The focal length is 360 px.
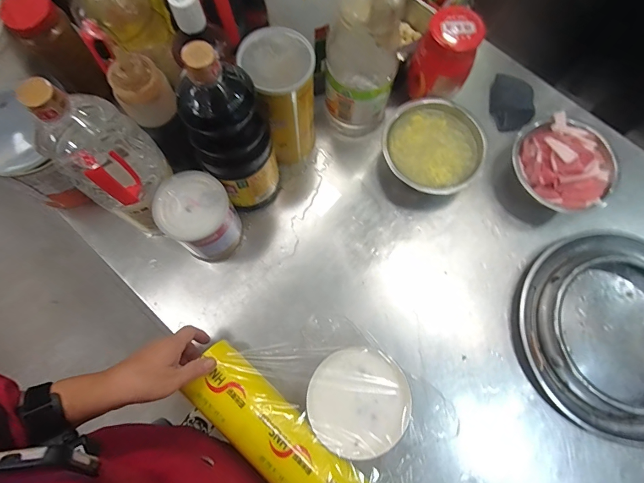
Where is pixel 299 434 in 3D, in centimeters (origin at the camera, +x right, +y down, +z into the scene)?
(-2.9, 24.5, 46.1)

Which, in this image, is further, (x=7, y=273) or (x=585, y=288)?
(x=7, y=273)

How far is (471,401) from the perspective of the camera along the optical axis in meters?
0.55

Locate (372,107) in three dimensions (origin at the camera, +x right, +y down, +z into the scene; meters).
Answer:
(0.084, -0.221, 0.603)

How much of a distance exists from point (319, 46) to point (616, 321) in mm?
650

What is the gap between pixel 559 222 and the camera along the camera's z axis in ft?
2.05

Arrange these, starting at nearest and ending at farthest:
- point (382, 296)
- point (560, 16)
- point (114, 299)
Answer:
point (382, 296)
point (560, 16)
point (114, 299)

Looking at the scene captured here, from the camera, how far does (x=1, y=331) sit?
4.379 feet

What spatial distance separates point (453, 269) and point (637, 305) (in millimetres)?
302

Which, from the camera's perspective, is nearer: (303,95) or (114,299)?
(303,95)

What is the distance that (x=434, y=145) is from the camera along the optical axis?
0.62 metres

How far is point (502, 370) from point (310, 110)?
19.90 inches

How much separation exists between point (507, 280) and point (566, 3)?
1.13 meters

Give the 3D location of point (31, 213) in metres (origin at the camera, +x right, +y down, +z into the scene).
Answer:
(-1.177, -0.112, 1.475)

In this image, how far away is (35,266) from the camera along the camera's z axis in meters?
1.43

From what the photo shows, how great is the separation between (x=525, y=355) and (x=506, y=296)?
9.3 centimetres

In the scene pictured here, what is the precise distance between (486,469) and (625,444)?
0.21 meters

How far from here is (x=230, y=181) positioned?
52.0cm

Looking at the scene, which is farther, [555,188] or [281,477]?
[555,188]

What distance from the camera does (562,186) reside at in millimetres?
587

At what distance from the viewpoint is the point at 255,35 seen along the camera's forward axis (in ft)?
1.60

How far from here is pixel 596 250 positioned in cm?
59.3

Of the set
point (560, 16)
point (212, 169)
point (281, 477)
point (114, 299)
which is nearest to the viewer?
point (281, 477)
